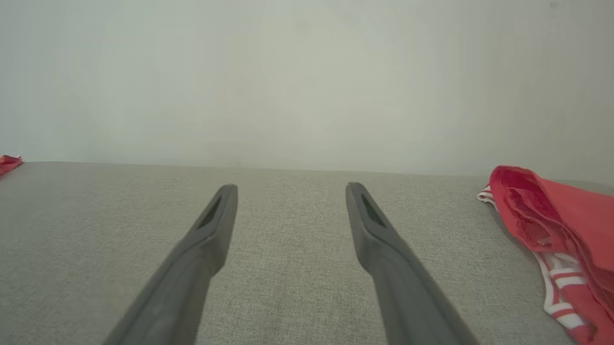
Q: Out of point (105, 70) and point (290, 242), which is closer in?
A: point (290, 242)
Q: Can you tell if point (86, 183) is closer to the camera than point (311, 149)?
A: yes
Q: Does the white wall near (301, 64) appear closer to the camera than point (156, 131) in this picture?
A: yes
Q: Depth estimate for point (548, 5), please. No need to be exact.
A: 0.37 m
